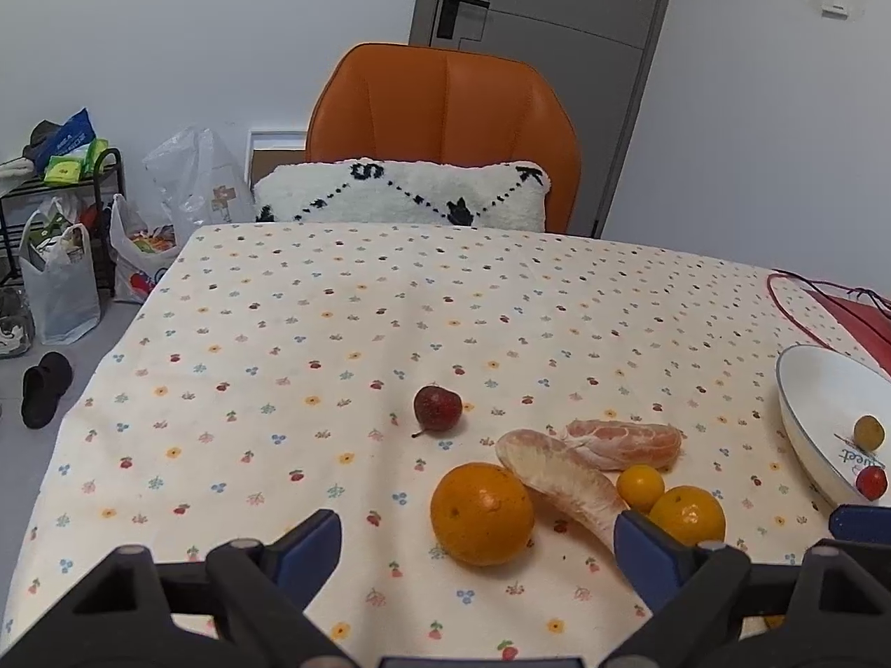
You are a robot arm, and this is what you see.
How wide is the yellow fruit at pixel <480, 509> where the fingers would close on it? Round it. -> Around 0.04 m across.
distance from the white plate at pixel <827, 389> to the peeled orange segment at pixel <547, 465>? Round it. -> Approximately 0.30 m.
Please compute the straight-line distance between the red fruit at pixel <870, 481> and the small orange fruit at pixel <640, 484>. Round it. -> The distance is about 0.19 m.
